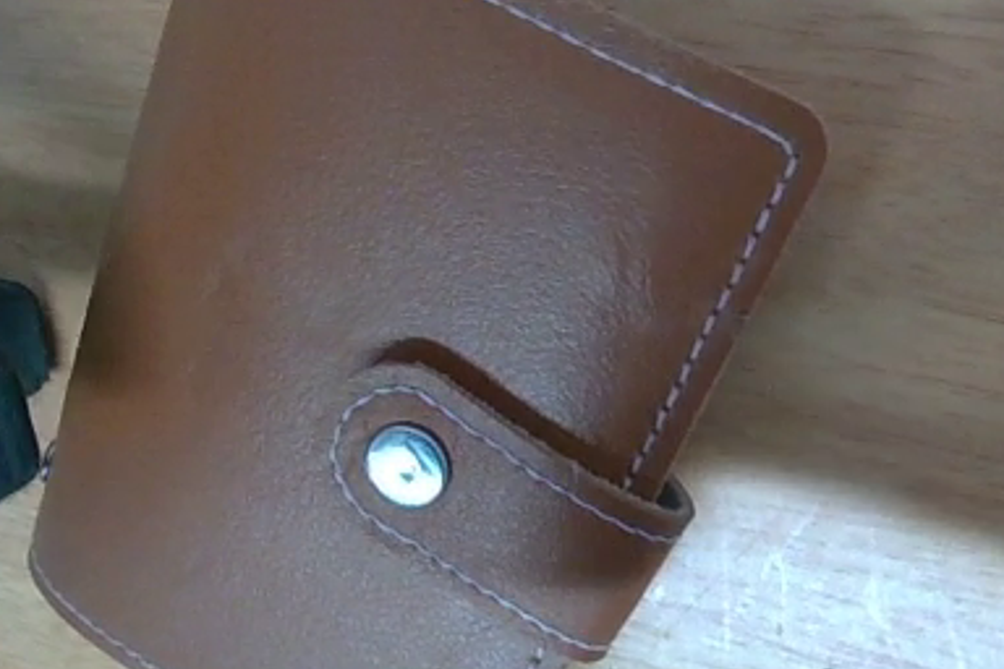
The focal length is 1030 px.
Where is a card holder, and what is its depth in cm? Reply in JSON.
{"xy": [411, 327], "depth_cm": 11.0}
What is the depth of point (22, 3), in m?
0.138
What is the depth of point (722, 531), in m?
0.126
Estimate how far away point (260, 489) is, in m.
0.123
